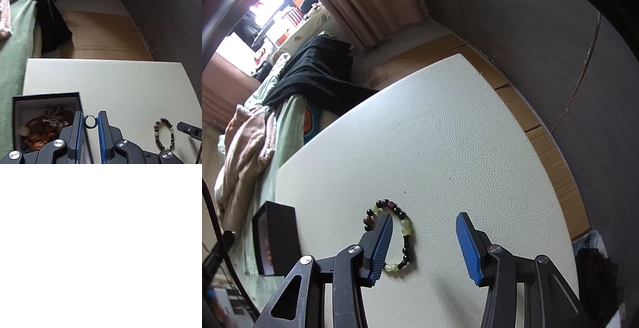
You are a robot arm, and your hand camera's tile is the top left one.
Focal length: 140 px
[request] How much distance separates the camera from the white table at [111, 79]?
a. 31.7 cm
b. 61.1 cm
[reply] a
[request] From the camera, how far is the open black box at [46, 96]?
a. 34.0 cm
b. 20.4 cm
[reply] b
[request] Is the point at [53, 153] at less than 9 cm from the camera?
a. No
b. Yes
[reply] b
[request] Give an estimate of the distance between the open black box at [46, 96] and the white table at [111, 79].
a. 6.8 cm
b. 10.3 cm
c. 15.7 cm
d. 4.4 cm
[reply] c
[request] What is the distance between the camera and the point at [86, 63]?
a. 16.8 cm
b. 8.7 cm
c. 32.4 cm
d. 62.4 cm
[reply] c
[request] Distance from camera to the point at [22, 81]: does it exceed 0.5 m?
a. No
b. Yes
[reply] a
